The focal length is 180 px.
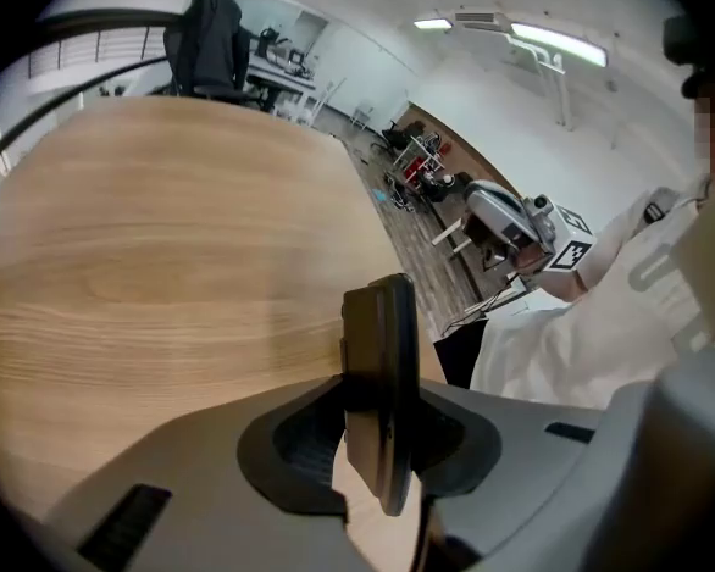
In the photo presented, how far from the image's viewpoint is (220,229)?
7.27 inches

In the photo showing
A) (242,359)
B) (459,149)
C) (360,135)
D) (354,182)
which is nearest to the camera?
(242,359)

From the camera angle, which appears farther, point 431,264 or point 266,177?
point 431,264

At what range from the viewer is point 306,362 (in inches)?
6.95

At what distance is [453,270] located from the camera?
8.828 feet

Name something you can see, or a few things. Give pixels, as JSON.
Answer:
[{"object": "calculator", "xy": [380, 370]}]

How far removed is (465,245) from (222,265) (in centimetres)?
350.4

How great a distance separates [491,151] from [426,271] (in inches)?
104.51

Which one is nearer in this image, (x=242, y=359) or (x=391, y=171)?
(x=242, y=359)

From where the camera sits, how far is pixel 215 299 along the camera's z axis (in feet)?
0.499

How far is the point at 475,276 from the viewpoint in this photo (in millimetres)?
2835

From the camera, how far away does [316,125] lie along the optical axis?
2.805 m

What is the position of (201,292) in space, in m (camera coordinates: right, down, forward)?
(-0.148, 0.005, 0.147)

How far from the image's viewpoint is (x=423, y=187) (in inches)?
108.87

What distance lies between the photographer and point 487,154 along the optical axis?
243.8 cm

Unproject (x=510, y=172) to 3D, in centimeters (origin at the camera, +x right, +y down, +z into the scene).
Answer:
(247.7, -187.9, 219.6)

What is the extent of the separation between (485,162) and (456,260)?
187.7cm

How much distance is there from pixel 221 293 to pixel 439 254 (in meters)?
2.907
